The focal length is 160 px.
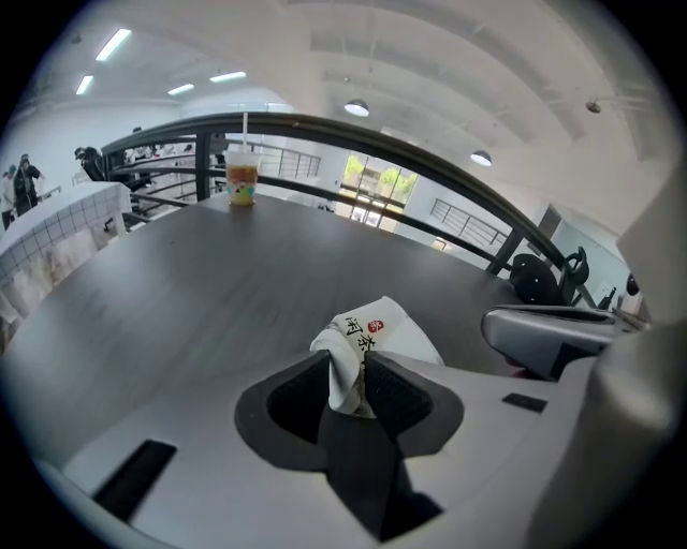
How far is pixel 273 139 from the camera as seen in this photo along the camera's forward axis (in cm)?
377.3

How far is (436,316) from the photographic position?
20.6cm

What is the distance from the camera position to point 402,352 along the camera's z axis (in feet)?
0.401

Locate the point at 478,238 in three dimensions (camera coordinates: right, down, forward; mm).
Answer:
(4098, -1113, 4242)

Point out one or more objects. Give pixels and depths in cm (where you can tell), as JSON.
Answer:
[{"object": "dark table", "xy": [184, 280]}, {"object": "crumpled printed paper wrapper", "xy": [370, 327], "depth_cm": 12.9}]

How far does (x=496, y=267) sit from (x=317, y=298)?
86.3cm

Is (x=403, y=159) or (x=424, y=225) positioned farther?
(x=424, y=225)

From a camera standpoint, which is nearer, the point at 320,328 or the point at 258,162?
the point at 320,328

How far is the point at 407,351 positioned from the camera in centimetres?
12.2

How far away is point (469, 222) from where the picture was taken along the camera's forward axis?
461.4 cm

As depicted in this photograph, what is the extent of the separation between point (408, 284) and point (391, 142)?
45.9 cm

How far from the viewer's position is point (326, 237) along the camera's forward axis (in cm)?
30.5

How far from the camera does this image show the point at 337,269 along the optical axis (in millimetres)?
229

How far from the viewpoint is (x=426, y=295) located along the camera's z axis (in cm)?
24.4

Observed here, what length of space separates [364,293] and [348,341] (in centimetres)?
9.1

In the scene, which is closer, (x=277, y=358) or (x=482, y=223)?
(x=277, y=358)

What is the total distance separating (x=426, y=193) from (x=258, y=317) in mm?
7876

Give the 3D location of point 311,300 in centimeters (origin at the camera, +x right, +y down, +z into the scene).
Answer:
(-3.8, 2.8, 16.9)
